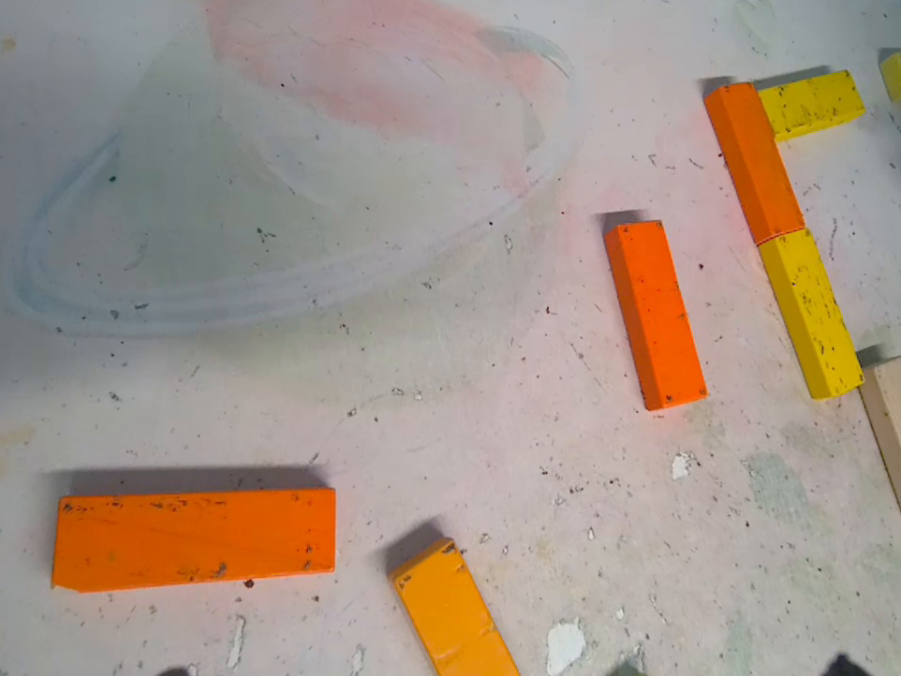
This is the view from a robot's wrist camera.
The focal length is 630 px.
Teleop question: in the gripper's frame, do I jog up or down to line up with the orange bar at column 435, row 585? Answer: down
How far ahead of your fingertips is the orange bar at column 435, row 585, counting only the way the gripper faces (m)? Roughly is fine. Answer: approx. 0.11 meters
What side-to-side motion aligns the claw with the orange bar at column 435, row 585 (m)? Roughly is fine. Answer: left: 0.03 meters
